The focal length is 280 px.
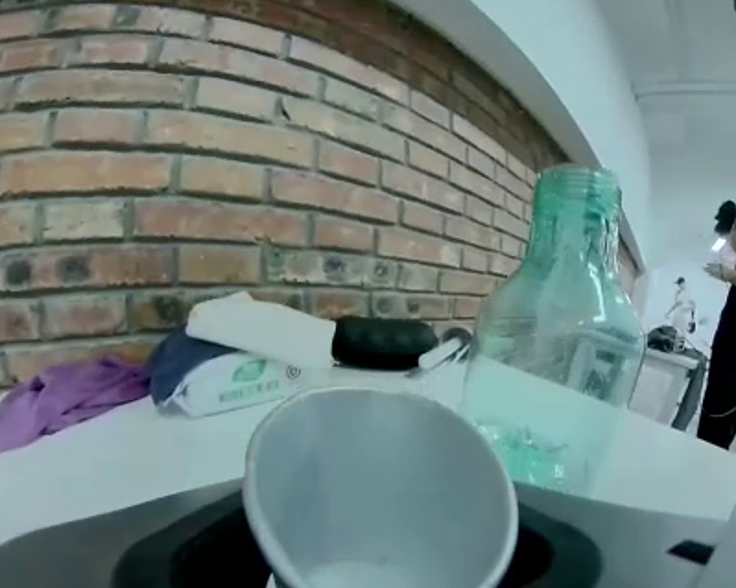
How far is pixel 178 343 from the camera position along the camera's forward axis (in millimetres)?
238

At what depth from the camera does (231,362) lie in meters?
0.245

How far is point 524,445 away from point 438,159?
544 mm

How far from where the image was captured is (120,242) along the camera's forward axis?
10.60 inches

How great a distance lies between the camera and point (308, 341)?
30.3 cm

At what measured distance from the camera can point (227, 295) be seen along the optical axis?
351 mm

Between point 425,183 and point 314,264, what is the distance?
11.10 inches

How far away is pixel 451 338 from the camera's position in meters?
0.494

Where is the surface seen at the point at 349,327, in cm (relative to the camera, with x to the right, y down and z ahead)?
(-2.7, 4.7, 39.6)

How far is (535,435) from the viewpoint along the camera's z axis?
15.9 centimetres

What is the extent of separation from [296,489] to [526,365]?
0.155 meters

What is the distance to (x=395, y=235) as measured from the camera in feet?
1.670

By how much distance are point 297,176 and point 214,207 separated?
127mm

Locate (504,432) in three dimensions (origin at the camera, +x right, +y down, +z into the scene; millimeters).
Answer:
(97, 94, 168)

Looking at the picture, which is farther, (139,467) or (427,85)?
(427,85)

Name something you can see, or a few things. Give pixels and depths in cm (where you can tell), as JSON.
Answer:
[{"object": "bottle", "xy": [557, 316], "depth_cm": 15.5}, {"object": "cup", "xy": [377, 507]}]

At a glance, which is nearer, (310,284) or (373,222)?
(310,284)

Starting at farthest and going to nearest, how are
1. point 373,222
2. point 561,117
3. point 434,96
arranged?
point 561,117, point 434,96, point 373,222
